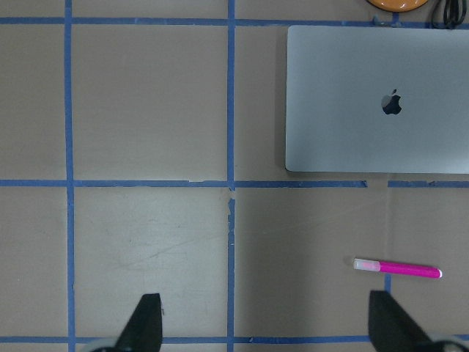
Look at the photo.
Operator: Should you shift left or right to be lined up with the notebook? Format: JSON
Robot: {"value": "right"}
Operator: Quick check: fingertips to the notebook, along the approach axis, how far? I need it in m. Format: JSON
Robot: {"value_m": 0.359}
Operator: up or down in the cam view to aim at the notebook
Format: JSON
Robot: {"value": "up"}
